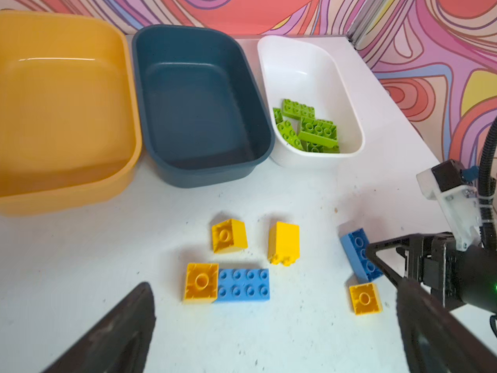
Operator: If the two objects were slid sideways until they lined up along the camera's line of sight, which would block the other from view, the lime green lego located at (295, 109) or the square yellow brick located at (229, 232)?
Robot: The square yellow brick
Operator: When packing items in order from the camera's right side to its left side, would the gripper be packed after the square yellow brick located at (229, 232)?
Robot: No
